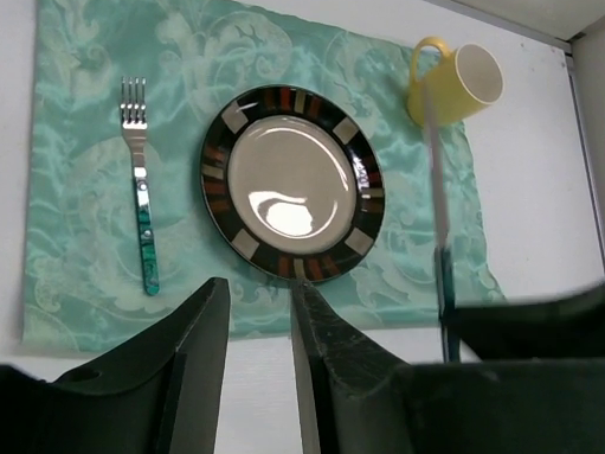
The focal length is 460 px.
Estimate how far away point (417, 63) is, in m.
0.65
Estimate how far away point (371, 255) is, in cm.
55.1
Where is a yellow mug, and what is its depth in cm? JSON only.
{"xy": [465, 83], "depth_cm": 58.8}
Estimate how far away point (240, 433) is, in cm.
44.9
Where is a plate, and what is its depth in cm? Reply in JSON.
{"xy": [291, 178], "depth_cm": 52.4}
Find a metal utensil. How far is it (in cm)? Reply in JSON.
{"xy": [134, 87], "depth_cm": 46.9}
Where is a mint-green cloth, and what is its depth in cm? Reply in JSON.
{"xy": [110, 24], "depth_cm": 47.2}
